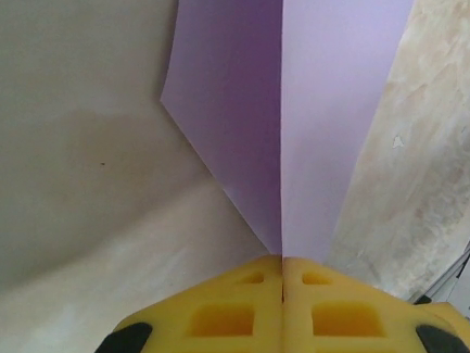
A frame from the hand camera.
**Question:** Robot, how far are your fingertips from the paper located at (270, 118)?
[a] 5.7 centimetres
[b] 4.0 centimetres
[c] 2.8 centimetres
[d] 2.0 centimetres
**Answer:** b

